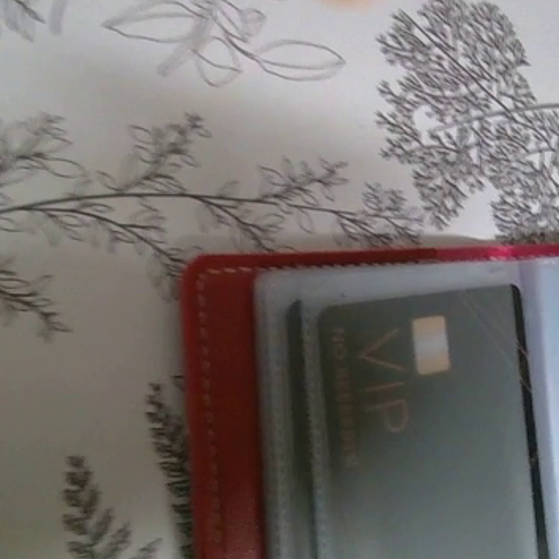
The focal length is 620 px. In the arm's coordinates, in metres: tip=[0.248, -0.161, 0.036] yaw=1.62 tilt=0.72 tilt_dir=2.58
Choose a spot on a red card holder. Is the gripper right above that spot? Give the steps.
Red card holder: at (217, 294)
Going straight down, the gripper lands at: (226, 458)
Gap right in the image ≈ -0.003 m
Gap up in the image ≈ 0.029 m
Image right, in the arm's axes = (cos(yaw), sin(yaw)) = (cos(1.62), sin(1.62)) = (-0.049, 0.999)
Image up, in the arm's axes = (-sin(yaw), cos(yaw)) = (-0.999, -0.049)
Move = gap right × image right + gap up × image up = -0.003 × (-0.049, 0.999) + 0.029 × (-0.999, -0.049) = (-0.029, -0.004) m
New position = tip + move = (0.248, -0.161) + (-0.029, -0.004) = (0.219, -0.165) m
Distance to move = √((-0.029)² + (-0.004)²) = 0.029 m
Lined up (within 0.02 m)? 0.029 ≥ 0.02, so no
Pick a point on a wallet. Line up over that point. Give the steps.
Wallet: at (398, 406)
Going straight down, the gripper lands at: (226, 458)
Gap right in the image ≈ 0.036 m
Gap up in the image ≈ 0.007 m
Image right, in the arm's axes = (cos(yaw), sin(yaw)) = (cos(1.62), sin(1.62)) = (-0.049, 0.999)
Image up, in the arm's axes = (-sin(yaw), cos(yaw)) = (-0.999, -0.049)
Move = gap right × image right + gap up × image up = 0.036 × (-0.049, 0.999) + 0.007 × (-0.999, -0.049) = (-0.009, 0.036) m
New position = tip + move = (0.248, -0.161) + (-0.009, 0.036) = (0.239, -0.125) m
Distance to move = √((-0.009)² + 0.036²) = 0.037 m
Lined up already (within 0.02 m)? 0.037 ≥ 0.02, so no
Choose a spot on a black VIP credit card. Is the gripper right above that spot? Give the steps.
Black VIP credit card: at (427, 512)
Going straight down, the gripper lands at: (226, 458)
Gap right in the image ≈ 0.043 m
Gap up in the image ≈ -0.015 m
Image right, in the arm's axes = (cos(yaw), sin(yaw)) = (cos(1.62), sin(1.62)) = (-0.049, 0.999)
Image up, in the arm's axes = (-sin(yaw), cos(yaw)) = (-0.999, -0.049)
Move = gap right × image right + gap up × image up = 0.043 × (-0.049, 0.999) + (-0.015) × (-0.999, -0.049) = (0.013, 0.044) m
New position = tip + move = (0.248, -0.161) + (0.013, 0.044) = (0.261, -0.117) m
Distance to move = √(0.013² + 0.044²) = 0.046 m
Lined up (within 0.02 m)? 0.046 ≥ 0.02, so no
